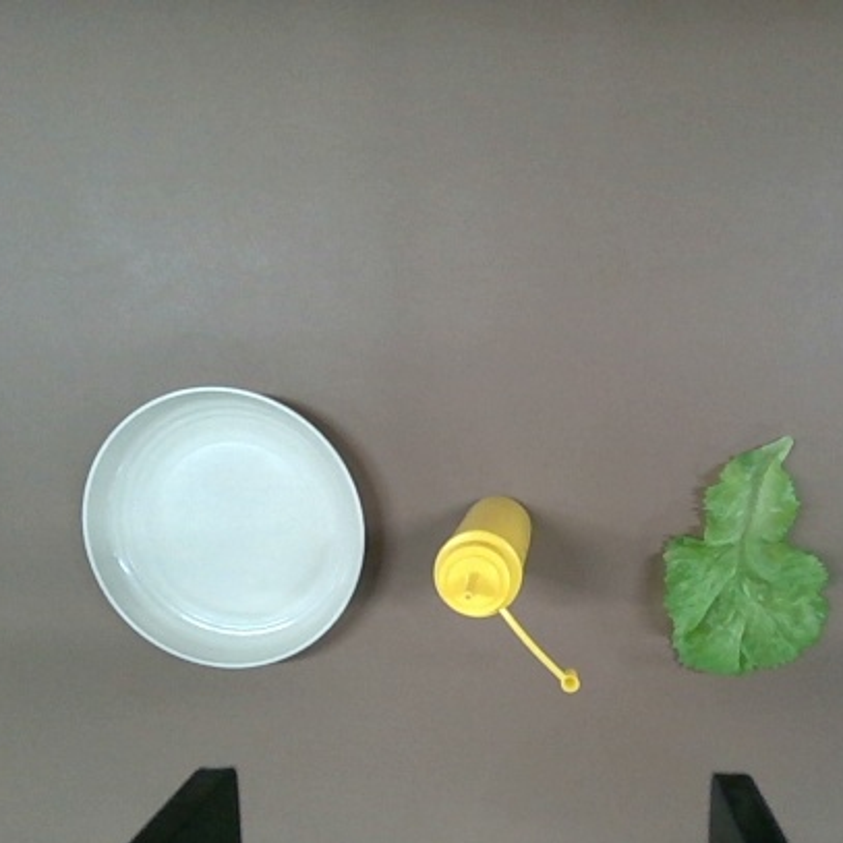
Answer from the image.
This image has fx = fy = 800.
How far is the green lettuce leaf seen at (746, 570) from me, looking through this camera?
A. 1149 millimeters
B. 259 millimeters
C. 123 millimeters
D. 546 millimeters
D
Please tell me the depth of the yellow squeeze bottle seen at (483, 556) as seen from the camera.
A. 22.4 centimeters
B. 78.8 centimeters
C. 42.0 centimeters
C
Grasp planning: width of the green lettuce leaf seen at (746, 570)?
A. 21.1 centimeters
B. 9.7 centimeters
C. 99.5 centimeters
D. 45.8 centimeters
B
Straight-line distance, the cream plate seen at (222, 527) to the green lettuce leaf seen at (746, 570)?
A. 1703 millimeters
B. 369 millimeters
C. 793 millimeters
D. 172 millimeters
B
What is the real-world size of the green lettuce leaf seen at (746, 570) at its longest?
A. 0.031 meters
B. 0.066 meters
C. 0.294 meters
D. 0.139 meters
D
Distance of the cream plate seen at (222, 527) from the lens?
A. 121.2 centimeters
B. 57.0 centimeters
B
